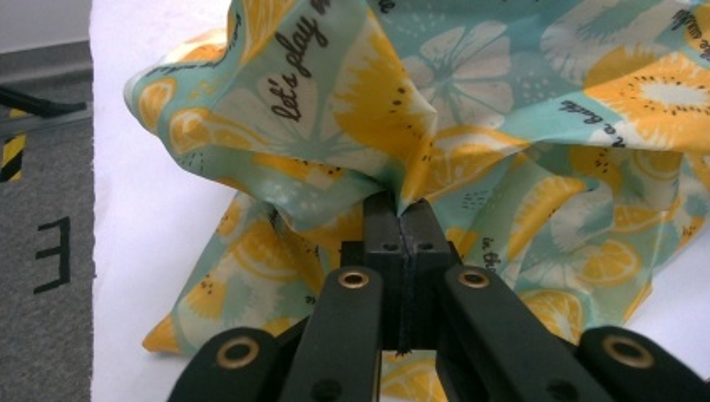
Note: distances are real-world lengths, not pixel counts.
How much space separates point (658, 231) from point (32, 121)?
1496 mm

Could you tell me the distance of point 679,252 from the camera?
0.192 metres

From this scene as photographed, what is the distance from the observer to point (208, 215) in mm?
204

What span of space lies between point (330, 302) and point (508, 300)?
0.032 meters

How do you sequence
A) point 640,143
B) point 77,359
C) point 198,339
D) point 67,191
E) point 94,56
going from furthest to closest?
point 67,191 → point 77,359 → point 94,56 → point 198,339 → point 640,143

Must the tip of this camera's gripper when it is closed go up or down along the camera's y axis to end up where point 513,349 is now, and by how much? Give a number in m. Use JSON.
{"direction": "down", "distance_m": 0.020}

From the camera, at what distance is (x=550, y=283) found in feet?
0.566

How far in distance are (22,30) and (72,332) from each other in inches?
40.49

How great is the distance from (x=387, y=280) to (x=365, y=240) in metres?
0.010

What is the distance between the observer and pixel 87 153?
1.041 metres

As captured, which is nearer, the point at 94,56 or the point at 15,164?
the point at 94,56

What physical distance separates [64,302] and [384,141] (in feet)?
3.168

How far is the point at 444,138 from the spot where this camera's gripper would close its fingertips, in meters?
0.039

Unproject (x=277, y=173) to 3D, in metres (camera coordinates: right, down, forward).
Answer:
(-0.026, -0.009, 0.121)

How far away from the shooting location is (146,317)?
16.8cm

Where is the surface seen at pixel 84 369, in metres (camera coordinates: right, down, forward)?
(-0.531, 0.329, 0.706)

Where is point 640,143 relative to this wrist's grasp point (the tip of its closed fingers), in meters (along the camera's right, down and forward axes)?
(0.085, -0.021, 0.009)

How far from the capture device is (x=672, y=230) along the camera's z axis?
17.7 cm

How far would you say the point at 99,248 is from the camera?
18.8 centimetres

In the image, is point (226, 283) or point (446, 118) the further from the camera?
point (226, 283)

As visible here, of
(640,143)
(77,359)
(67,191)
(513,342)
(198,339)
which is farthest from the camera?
(67,191)

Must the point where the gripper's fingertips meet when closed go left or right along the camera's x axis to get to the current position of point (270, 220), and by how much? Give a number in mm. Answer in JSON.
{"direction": "left", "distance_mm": 49}

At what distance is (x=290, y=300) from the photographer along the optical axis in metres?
0.158

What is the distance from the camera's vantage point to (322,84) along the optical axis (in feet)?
0.274

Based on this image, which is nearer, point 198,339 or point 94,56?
point 198,339

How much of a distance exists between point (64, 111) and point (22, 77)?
11.65 inches

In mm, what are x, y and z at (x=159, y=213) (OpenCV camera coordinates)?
(-110, 7, 203)
